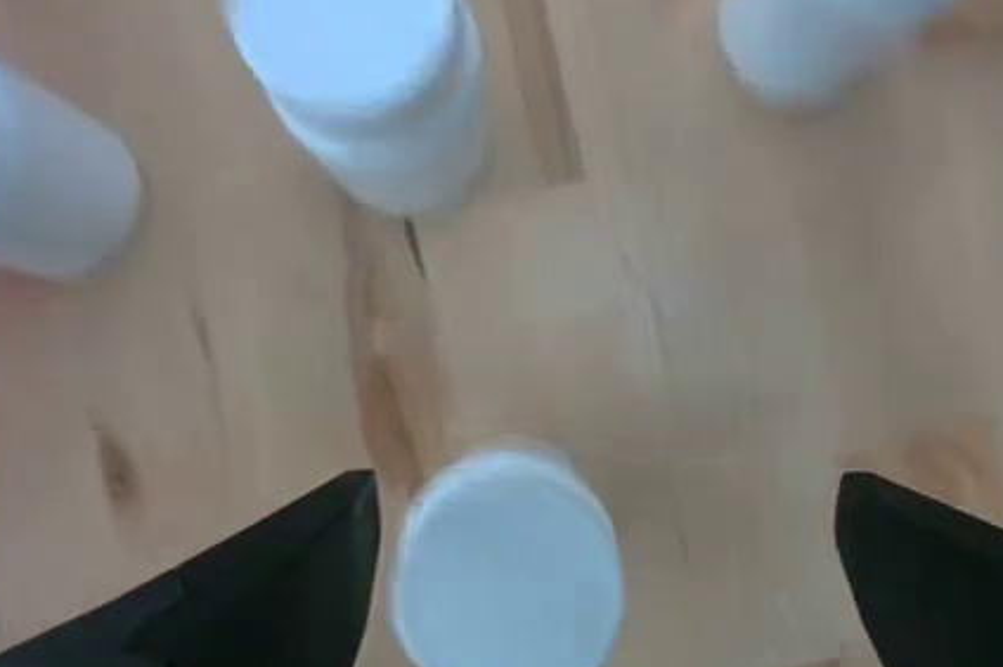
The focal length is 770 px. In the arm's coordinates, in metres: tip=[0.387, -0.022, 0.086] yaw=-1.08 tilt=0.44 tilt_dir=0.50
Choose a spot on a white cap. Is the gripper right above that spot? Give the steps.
White cap: pixel (507, 599)
Spot straight below the gripper: (609, 500)
Offset right in the image ≈ -0.016 m
Offset up in the image ≈ -0.014 m
Image right, in the arm's axes = (cos(yaw), sin(yaw)) = (cos(-1.08), sin(-1.08)) = (0.471, -0.882)
Image up, in the arm's axes = (-sin(yaw), cos(yaw)) = (0.882, 0.471)
Move = offset right · image right + offset up · image up = -0.016 · (0.471, -0.882) + (-0.014) · (0.882, 0.471) = (-0.020, 0.008) m
Goal = tip + move = (0.387, -0.022) + (-0.020, 0.008) = (0.367, -0.014) m
Length of the move = √((-0.020)² + 0.008²) = 0.022 m
Lined up (within 0.02 m)? 0.022 ≥ 0.02, so no
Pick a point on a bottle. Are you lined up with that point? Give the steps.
Bottle: pixel (351, 20)
Spot straight below the gripper: (609, 500)
Offset right in the image ≈ -0.039 m
Offset up in the image ≈ 0.074 m
Image right, in the arm's axes = (cos(yaw), sin(yaw)) = (cos(-1.08), sin(-1.08)) = (0.471, -0.882)
Image up, in the arm's axes = (-sin(yaw), cos(yaw)) = (0.882, 0.471)
Move = offset right · image right + offset up · image up = -0.039 · (0.471, -0.882) + 0.074 · (0.882, 0.471) = (0.047, 0.069) m
Goal = tip + move = (0.387, -0.022) + (0.047, 0.069) = (0.434, 0.047) m
Length of the move = √(0.047² + 0.069²) = 0.083 m
Lined up (within 0.02 m)? 0.083 ≥ 0.02, so no
